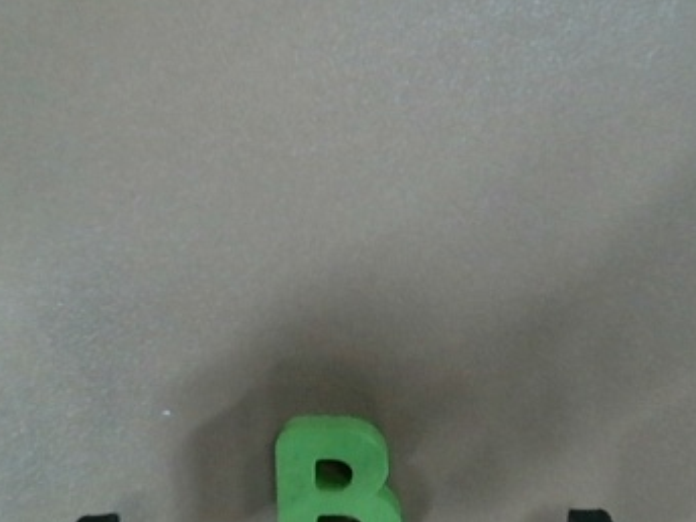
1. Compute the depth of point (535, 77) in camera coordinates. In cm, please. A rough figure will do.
15 cm
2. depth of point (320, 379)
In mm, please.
161 mm
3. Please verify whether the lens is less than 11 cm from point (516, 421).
no
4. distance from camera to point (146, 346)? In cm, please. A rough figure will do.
16 cm
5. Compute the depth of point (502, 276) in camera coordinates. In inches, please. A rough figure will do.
6 in
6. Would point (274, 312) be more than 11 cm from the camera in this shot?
yes
